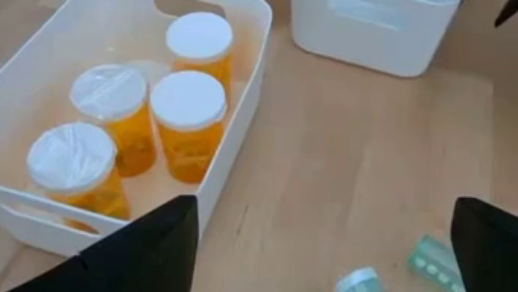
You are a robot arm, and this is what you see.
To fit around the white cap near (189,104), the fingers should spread 4.4 centimeters.
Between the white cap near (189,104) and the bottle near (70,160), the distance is 7.4 centimeters.
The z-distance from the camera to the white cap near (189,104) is 29.4 centimeters.
